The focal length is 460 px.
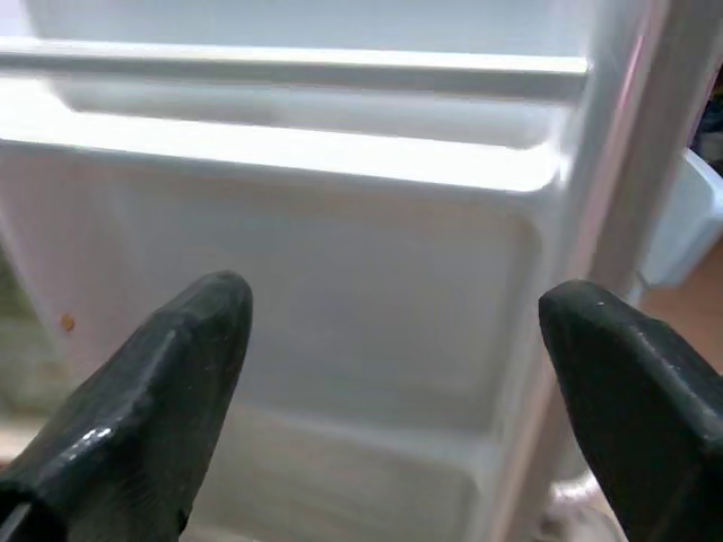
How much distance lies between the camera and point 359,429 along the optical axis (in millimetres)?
370

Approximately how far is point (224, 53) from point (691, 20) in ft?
0.65

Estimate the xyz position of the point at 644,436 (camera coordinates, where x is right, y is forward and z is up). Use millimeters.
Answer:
(41, 67, -25)

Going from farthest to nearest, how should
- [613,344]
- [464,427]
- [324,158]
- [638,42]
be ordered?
[464,427]
[324,158]
[638,42]
[613,344]

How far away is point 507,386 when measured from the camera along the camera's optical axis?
1.001ft

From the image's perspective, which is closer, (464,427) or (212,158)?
(212,158)

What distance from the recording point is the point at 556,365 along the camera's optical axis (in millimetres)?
97

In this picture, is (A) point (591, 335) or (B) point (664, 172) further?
(B) point (664, 172)

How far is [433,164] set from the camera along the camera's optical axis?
0.739ft

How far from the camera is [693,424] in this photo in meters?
0.06

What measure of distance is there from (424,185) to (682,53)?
115 millimetres

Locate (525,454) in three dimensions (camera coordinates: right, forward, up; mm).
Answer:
(108, 305, -124)

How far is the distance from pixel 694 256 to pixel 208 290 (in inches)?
31.36

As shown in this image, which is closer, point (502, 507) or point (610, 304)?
point (610, 304)

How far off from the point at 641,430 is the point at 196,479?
0.230 ft

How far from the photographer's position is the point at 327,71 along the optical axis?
0.676 feet

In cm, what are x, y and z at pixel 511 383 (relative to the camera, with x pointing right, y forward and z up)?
(9.7, 29.9, -7.5)

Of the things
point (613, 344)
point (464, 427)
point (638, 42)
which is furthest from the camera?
point (464, 427)

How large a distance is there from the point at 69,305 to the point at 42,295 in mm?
19

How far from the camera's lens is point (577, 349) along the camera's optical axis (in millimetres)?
87

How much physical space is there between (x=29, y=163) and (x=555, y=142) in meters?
0.31

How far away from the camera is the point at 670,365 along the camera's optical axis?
64 mm

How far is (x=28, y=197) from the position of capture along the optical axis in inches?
11.99
